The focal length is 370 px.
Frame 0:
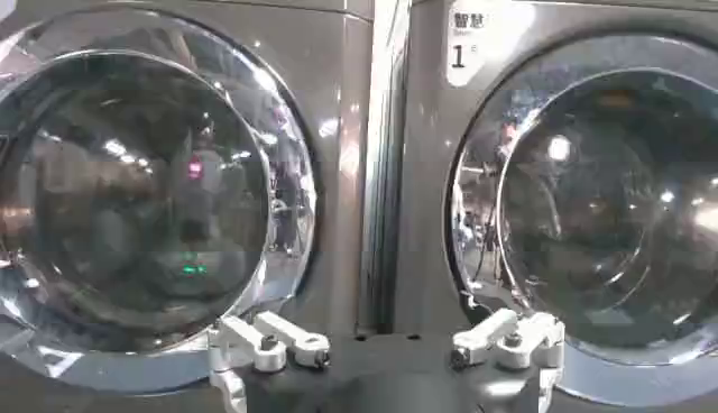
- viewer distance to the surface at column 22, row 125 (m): 0.564
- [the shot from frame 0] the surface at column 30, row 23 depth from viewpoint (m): 0.517
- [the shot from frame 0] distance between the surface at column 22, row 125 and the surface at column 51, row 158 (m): 0.062
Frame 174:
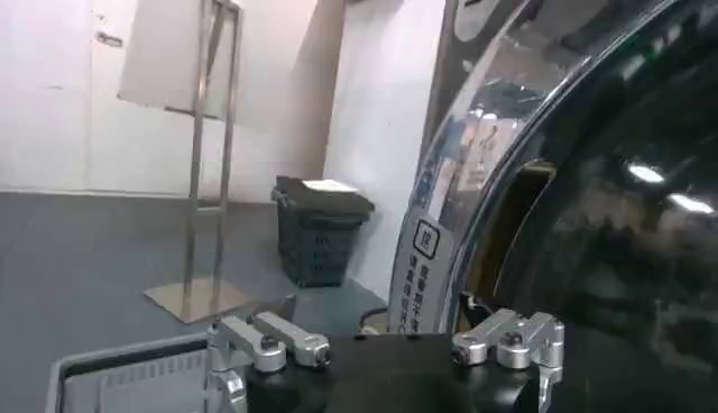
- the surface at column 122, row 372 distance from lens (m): 0.649
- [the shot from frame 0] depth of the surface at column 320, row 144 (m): 0.573
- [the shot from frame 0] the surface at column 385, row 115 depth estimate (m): 0.598
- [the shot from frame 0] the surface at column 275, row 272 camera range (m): 0.573
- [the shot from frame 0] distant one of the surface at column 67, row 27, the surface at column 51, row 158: surface at column 51, row 158
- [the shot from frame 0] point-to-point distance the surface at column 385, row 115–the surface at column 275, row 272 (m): 0.303
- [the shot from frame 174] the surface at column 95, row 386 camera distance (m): 0.624
